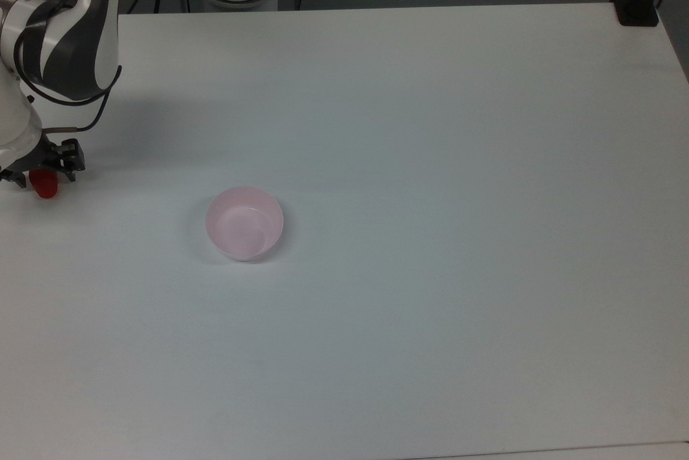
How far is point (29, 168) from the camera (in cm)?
79.3
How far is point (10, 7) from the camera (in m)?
0.646
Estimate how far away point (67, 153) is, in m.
0.846
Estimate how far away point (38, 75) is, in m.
0.667
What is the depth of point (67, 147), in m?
0.839
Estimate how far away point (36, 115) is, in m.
0.740
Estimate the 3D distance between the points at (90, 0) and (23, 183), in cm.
37.7
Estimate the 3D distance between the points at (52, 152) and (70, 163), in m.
0.060
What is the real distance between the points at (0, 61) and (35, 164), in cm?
19.1
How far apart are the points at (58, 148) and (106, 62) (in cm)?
21.9
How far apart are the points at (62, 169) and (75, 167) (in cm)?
2.0
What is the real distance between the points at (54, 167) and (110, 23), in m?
0.275
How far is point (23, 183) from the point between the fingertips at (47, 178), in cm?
3.7
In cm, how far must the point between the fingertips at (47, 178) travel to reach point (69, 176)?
4.6
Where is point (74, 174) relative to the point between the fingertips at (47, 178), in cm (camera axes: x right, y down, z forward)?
4.7, -0.5, -1.2
